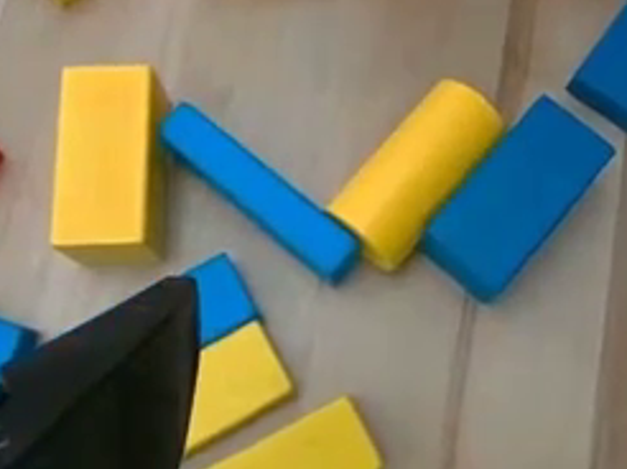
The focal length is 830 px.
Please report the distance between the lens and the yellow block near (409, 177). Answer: 26.2 centimeters.
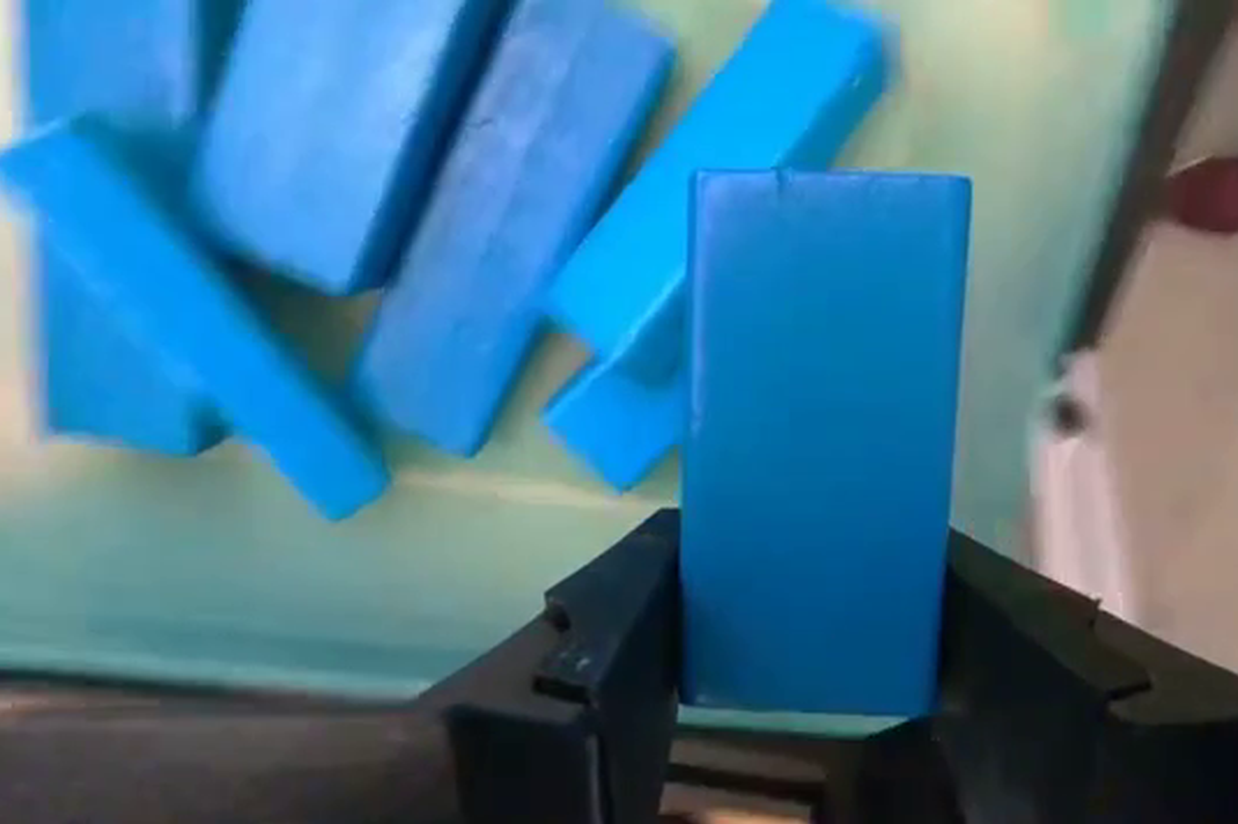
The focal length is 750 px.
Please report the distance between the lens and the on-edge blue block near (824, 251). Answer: 8.0 centimeters.
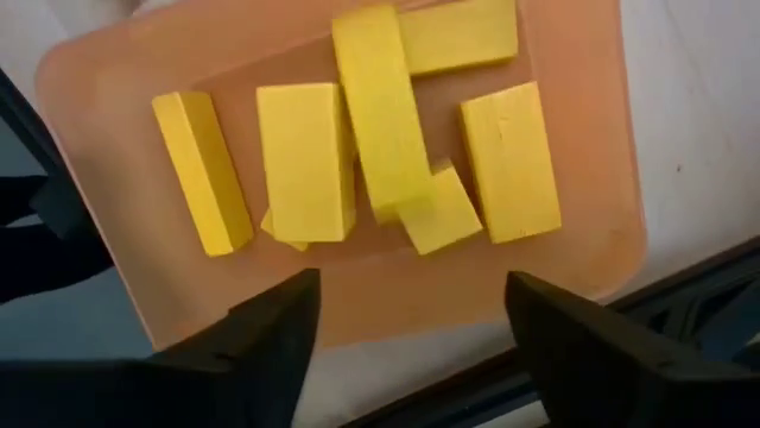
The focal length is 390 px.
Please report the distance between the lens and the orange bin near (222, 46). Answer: 18.9 centimeters.
